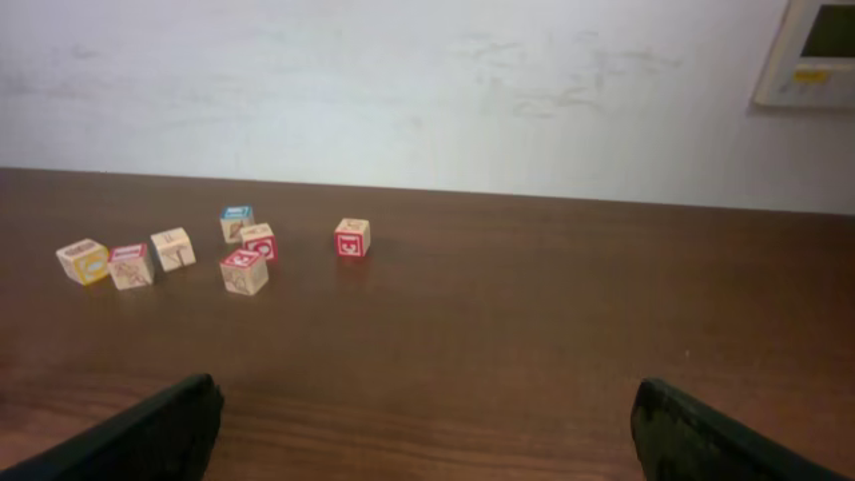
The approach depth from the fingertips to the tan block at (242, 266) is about 28.3 cm.
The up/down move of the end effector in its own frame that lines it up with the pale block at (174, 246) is 11.3 cm down.
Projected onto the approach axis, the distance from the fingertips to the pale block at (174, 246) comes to 31.3 cm.
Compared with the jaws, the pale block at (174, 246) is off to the left.
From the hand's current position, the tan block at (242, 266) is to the left.
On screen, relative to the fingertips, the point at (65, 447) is lower.
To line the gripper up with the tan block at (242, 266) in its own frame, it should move 17.1 cm left and 12.0 cm down.
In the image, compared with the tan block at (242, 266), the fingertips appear lower.
